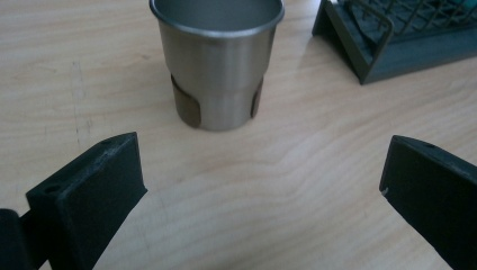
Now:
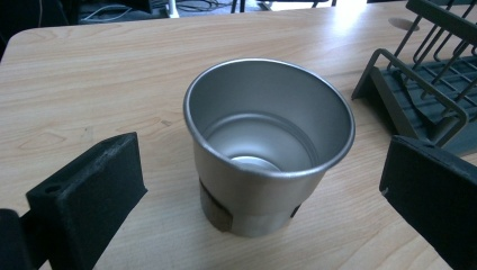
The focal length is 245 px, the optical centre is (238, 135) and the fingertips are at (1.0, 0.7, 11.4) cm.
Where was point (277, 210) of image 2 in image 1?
[234, 89]
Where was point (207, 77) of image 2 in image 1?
out of view
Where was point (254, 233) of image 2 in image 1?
[221, 125]
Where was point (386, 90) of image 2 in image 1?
[337, 19]
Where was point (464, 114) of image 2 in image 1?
[390, 23]
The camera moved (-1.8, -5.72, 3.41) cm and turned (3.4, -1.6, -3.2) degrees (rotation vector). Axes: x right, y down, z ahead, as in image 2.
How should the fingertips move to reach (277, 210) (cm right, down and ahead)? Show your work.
In image 1: (234, 89)
Lens distortion: small
Corrected for the turn = (234, 89) rotated by (-3.4, 1.6, 3.2) degrees = (243, 104)
Parallax in y = 104 - 210 = -106 px
Pixels from centre = 104 - 135 = -31 px
Depth = (focal length × move down - pixels from centre × move ahead) / parallax = (245 × (-5.72) - (-31) × 3.41) / (-106) = (-1401.4 - (-105.71)) / (-106) = -1295.69 / (-106) = 12.2 cm
Right of the camera = (x - centre x) × depth / focal length = (277 - 238) × 12.2 / 245 = 1.9 cm
Down from the camera = (y - centre y) × depth / focal length = (210 - 135) × 12.2 / 245 = 3.7 cm
From the fingertips = (right, down, depth) - fingertips = (1.9, 3.7, 12.2) - (1.0, 0.7, 11.4) = (0.9, 3.0, 0.8) cm
Between the fingers? no
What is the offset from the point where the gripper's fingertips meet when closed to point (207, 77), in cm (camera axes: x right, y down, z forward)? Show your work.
In image 1: out of view, so can't triangulate
Estimated depth ≈ 12.5 cm
Right of the camera = (x - centre x) × depth / focal length = (207 - 238) × 12.5 / 245 = -1.6 cm
Down from the camera = (y - centre y) × depth / focal length = (77 - 135) × 12.5 / 245 = -3.0 cm
From the fingertips = (right, down, depth) - fingertips = (-1.6, -3.0, 12.5) - (1.0, 0.7, 11.4) = (-2.6, -3.7, 1.1) cm
Between the fingers? no
